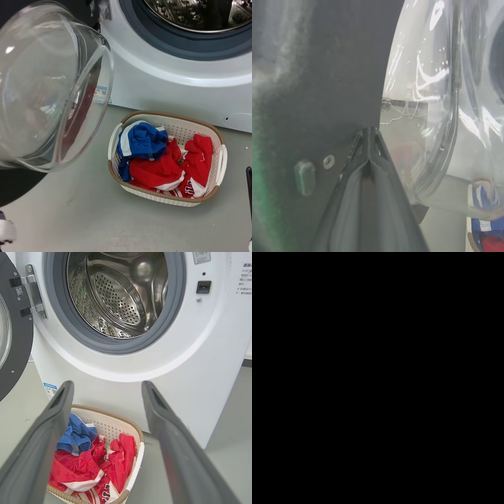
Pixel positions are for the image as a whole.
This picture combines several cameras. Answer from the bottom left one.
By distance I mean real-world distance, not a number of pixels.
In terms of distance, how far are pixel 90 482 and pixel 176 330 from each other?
416 millimetres

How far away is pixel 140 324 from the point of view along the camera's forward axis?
31.31 inches

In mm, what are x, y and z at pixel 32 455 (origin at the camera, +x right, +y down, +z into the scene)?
(-36, 29, 62)

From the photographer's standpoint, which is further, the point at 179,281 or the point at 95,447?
the point at 95,447

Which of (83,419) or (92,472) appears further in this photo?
(83,419)

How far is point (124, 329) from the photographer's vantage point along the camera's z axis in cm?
79.5

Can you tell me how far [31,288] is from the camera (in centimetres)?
43.1

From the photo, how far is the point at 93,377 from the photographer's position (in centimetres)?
53.6

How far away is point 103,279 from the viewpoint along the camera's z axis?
28.63 inches

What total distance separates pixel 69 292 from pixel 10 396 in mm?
648

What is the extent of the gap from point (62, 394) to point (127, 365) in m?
0.397

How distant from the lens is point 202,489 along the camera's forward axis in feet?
0.189

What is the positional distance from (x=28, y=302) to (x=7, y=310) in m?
0.060

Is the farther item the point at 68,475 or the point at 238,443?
the point at 238,443

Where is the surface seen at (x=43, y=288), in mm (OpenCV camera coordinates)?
(-224, -244, 439)

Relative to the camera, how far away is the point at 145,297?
0.728 metres

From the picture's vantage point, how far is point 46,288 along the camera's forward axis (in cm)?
43.5
